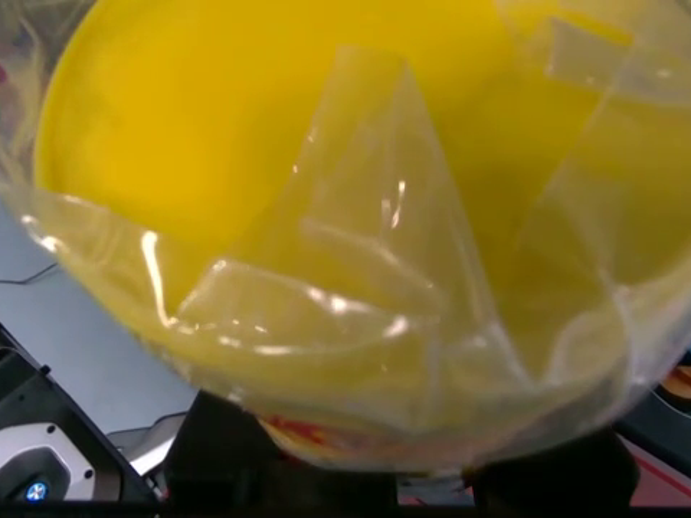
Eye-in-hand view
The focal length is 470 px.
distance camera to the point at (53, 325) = 1332 mm
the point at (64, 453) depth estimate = 407 mm
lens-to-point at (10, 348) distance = 463 mm
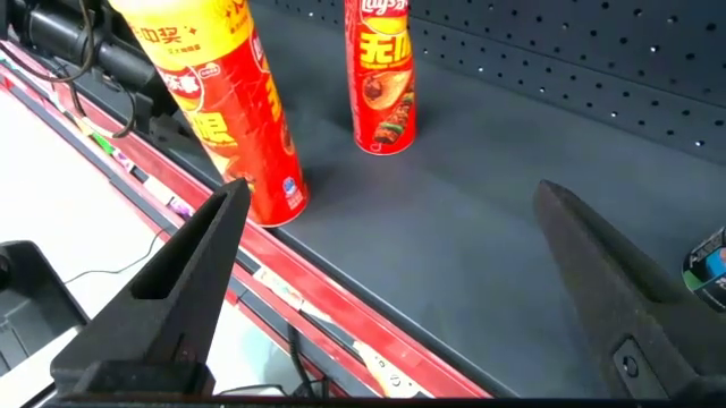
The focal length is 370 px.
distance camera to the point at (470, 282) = 290 mm
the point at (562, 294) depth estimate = 279 mm
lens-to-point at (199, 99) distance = 212 mm
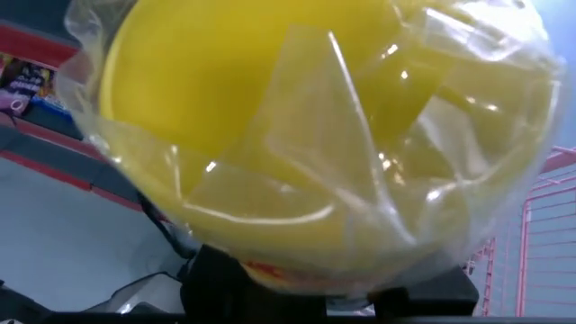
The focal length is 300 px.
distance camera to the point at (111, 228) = 1185 mm
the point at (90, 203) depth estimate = 1227 mm
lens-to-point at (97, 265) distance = 1138 mm
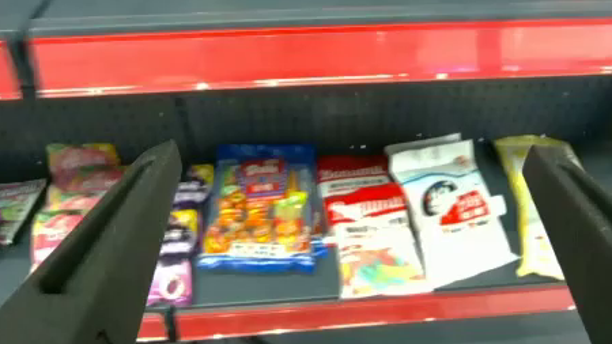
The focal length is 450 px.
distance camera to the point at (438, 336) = 958 mm
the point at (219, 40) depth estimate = 306 mm
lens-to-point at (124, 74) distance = 315 mm
